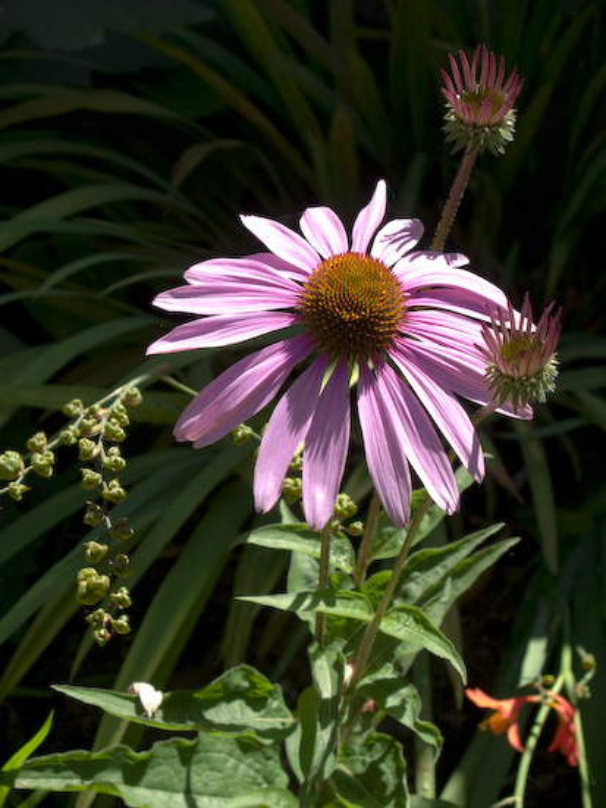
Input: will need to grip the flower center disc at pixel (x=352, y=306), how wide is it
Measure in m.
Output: 0.030 meters
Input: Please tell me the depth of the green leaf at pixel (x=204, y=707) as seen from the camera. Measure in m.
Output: 0.422 meters
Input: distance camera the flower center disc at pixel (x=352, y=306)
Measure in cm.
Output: 38.9 centimeters
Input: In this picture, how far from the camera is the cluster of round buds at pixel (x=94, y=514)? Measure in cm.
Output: 36.5 centimeters
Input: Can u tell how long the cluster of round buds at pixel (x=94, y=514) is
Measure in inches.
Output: 2.5 inches
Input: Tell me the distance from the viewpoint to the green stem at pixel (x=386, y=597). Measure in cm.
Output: 39.2 centimeters
